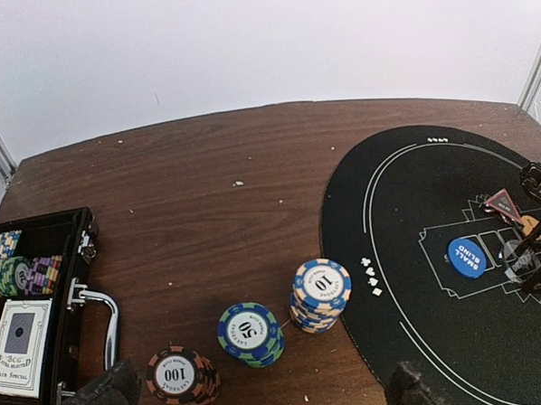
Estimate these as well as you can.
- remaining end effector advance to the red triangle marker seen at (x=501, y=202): 23 cm
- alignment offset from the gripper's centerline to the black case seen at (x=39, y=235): 25 cm left, 4 cm down
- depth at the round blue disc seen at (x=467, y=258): 27 cm
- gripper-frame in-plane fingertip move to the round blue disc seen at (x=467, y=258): 21 cm right, 5 cm down
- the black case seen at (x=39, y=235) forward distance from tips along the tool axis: 19 cm
